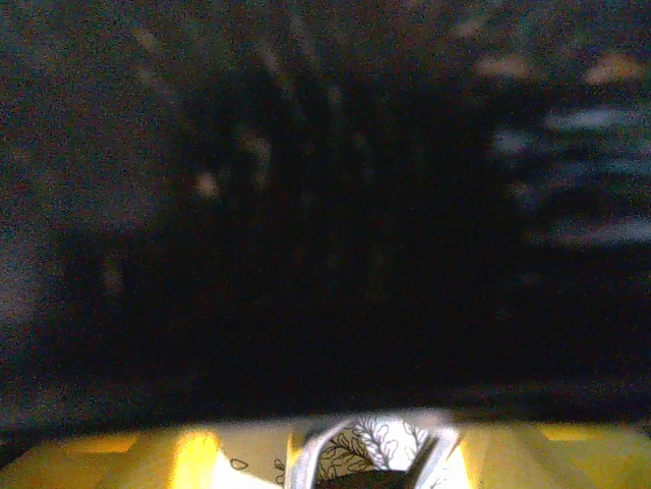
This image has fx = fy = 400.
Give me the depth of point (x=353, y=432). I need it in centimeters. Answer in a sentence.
The range from the camera to point (x=353, y=432) is 9.6 centimetres.
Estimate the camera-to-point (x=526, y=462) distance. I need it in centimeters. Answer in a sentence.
The camera is separated from point (x=526, y=462) by 6.0 centimetres.
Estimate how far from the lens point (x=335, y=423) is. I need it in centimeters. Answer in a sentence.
The distance between the lens and point (x=335, y=423) is 9.6 centimetres.
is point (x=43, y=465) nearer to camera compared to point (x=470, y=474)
yes
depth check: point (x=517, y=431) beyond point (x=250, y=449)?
no
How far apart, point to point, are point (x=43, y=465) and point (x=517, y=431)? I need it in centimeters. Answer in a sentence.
The vector from point (x=43, y=465) to point (x=517, y=431) has a length of 7.5 centimetres.
